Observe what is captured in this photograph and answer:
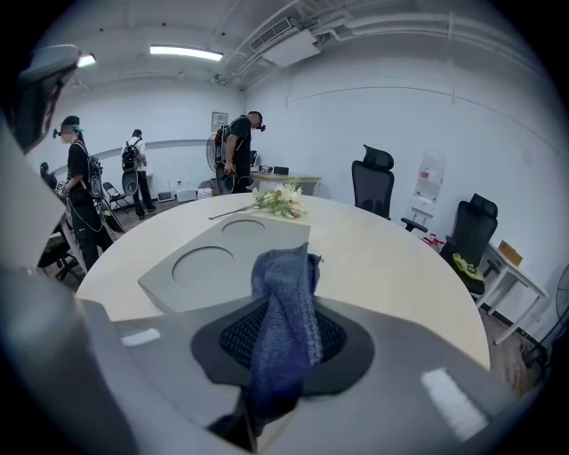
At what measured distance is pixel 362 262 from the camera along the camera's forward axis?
0.256 metres

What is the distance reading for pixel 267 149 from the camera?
9.454ft

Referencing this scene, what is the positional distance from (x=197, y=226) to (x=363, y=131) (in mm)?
2119

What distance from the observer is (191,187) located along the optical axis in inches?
125.69

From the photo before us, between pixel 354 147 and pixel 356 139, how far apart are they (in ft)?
0.336

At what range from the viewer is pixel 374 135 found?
133.8cm

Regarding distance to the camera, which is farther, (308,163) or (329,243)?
(308,163)

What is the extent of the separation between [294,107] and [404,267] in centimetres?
295.0

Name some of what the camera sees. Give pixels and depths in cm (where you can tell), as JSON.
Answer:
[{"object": "person", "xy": [239, 151], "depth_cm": 135.9}, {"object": "box", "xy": [222, 259]}, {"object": "cloth", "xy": [284, 321]}]

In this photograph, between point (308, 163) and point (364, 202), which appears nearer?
point (364, 202)

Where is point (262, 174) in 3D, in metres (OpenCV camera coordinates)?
(-0.276, -0.656, 1.592)

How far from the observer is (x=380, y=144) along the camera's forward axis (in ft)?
4.339

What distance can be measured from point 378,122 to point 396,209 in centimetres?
114.2

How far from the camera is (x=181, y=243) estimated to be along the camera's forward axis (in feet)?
0.847

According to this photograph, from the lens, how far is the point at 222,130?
1286mm

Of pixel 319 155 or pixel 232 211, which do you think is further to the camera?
pixel 319 155

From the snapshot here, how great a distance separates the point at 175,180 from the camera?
2823mm

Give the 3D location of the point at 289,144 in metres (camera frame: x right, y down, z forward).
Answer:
(0.086, -1.630, 2.389)
